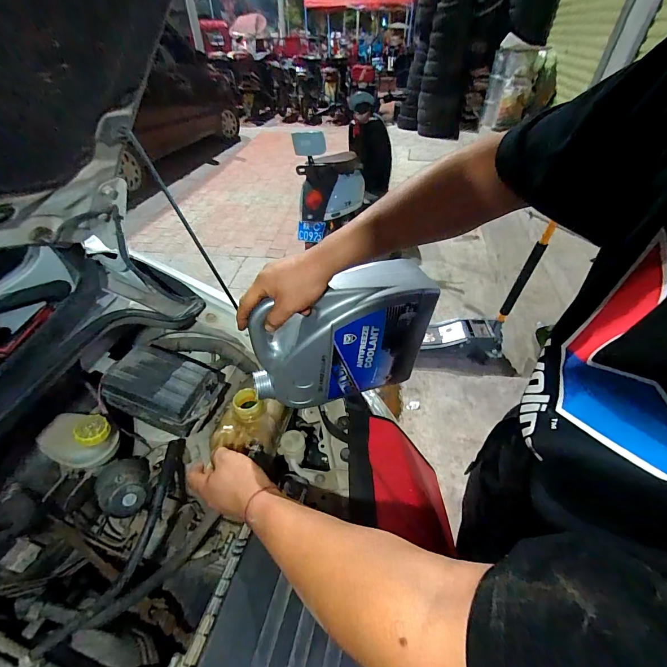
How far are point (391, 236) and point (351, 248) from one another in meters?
0.051

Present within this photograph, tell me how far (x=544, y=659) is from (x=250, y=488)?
30.7 cm

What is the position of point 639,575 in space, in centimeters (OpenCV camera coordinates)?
(14.3, 11.3, 15.4)

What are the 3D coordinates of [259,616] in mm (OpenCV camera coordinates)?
(-80, 308, 357)

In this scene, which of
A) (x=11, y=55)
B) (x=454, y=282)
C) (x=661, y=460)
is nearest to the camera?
(x=661, y=460)

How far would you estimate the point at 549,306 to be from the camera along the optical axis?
2.086m

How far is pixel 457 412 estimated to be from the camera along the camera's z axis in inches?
60.65

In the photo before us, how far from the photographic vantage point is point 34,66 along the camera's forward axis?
27.4 centimetres

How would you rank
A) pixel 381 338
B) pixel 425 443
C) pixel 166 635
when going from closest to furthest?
pixel 381 338 < pixel 166 635 < pixel 425 443

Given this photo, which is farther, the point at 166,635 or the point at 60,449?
the point at 166,635

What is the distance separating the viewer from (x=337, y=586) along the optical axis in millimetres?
237

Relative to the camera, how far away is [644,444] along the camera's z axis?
0.701 ft

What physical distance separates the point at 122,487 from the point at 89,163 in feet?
1.527

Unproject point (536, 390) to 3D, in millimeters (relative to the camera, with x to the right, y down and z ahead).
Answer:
(198, 56, 321)

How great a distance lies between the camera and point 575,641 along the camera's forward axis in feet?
0.480

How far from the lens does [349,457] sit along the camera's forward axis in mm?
555

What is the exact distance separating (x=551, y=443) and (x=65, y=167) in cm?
58.9

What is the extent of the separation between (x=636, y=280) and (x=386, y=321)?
27.4cm

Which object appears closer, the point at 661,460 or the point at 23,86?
the point at 661,460

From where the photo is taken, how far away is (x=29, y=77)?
278mm

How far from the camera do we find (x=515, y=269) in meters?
2.453

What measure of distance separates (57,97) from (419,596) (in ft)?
1.692

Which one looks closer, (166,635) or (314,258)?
(314,258)
